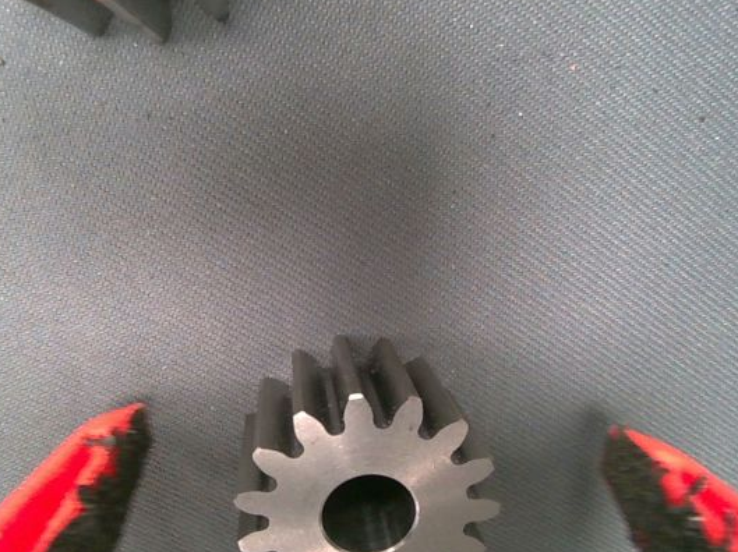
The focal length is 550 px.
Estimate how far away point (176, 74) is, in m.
0.087
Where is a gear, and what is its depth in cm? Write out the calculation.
Pixel: (364, 513)
Opposite edges: (242, 550), (462, 417)
Span in the image = sqrt((462 - 242)^2 + (550 - 417)^2) = 257 px
True span ≈ 4.0 cm
Depth = focal length * true span / span in the image = 550 * 4.0 / 257 = 8.6 cm
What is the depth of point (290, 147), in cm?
9.1
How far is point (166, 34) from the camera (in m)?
0.083
